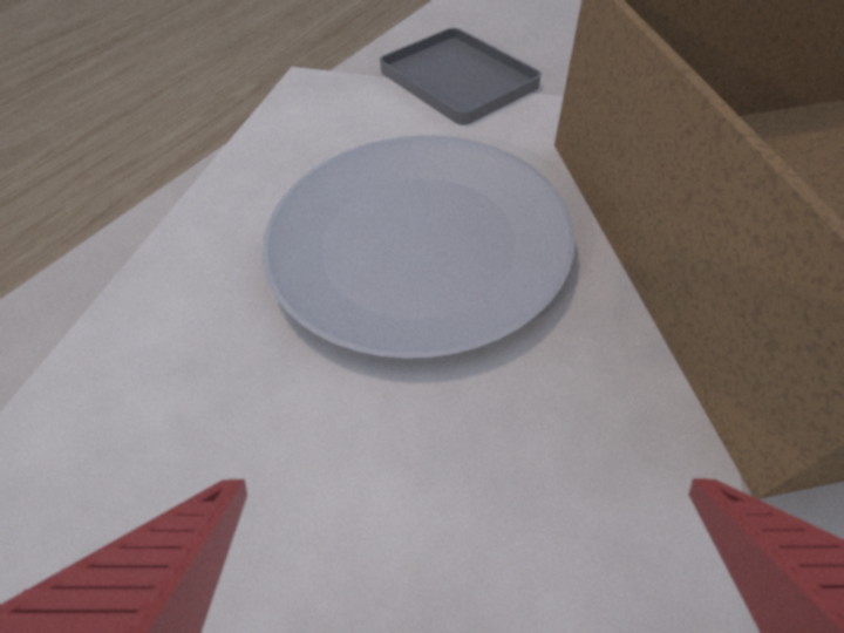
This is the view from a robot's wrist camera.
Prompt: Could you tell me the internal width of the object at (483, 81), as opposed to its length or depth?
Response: about 8.3 centimeters

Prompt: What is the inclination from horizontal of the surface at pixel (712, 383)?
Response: about 90 deg

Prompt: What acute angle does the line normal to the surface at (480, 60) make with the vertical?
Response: about 0 deg

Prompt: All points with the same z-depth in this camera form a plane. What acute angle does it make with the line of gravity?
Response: about 53 deg

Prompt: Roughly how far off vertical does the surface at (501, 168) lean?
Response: about 67 deg

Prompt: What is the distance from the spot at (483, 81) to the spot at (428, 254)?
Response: about 20.1 centimeters

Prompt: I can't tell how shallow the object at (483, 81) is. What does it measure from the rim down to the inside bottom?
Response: about 0.8 centimeters

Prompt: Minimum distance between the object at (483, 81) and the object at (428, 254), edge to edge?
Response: about 3.9 centimeters

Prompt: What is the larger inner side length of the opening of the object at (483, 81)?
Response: about 11.1 centimeters

